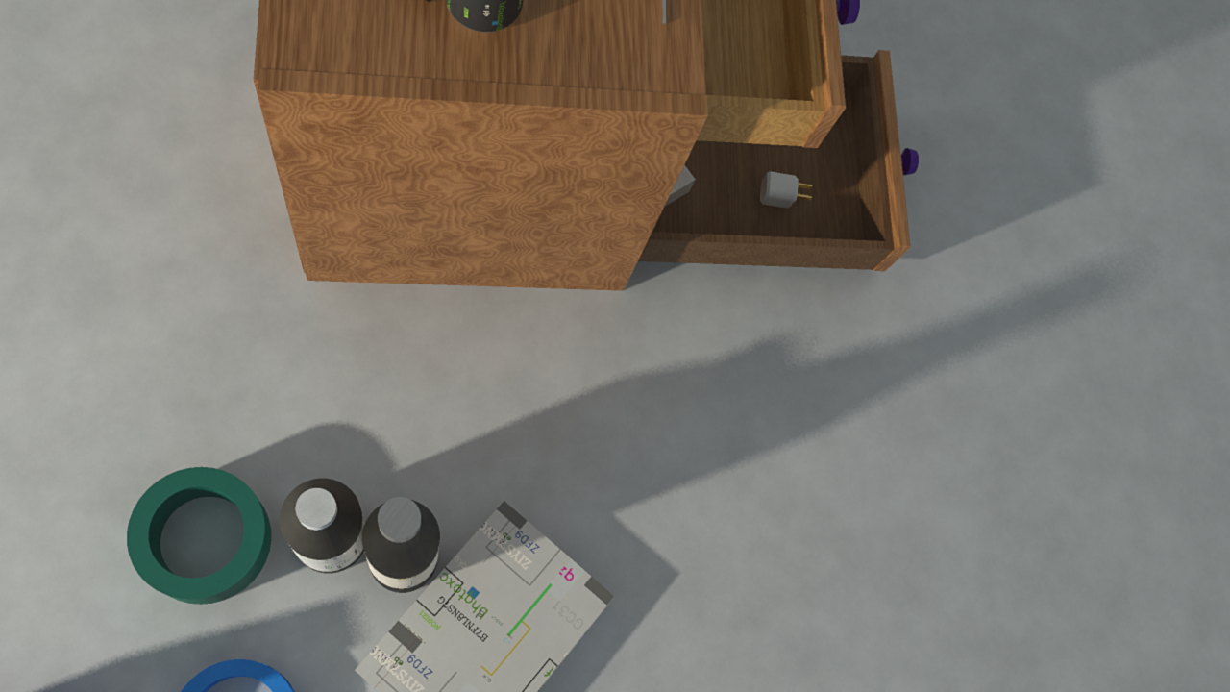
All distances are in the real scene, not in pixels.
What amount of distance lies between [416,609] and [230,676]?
0.160 meters

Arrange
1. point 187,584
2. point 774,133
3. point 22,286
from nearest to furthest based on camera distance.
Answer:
point 774,133 < point 187,584 < point 22,286

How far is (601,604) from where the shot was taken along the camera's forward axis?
103.3 centimetres

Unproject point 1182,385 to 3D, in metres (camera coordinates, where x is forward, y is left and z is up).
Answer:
(1.219, -0.591, -0.042)

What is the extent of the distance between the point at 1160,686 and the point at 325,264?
34.75 inches

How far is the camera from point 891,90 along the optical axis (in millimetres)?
1171

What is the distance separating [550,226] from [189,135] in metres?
0.393

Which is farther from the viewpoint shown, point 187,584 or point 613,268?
point 613,268

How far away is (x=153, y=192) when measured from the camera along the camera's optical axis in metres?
1.106

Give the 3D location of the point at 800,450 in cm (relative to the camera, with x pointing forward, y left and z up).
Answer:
(113.2, -18.0, -10.1)

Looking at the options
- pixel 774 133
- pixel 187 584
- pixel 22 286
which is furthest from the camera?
pixel 22 286

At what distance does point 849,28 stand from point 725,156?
0.233 meters

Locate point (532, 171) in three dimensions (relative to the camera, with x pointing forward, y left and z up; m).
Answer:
(0.892, 0.063, 0.133)

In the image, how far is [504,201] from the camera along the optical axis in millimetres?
943

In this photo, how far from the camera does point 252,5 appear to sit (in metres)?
1.180

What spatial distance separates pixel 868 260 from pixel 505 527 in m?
0.442

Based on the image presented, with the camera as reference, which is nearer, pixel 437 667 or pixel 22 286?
pixel 437 667

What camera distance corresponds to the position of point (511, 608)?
3.344 feet

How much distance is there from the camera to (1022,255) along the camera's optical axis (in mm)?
1236

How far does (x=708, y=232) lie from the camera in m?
1.165

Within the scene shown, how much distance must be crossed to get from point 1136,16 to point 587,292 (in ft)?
2.430

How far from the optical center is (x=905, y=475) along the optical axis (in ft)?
3.744

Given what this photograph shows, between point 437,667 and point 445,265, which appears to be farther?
point 445,265
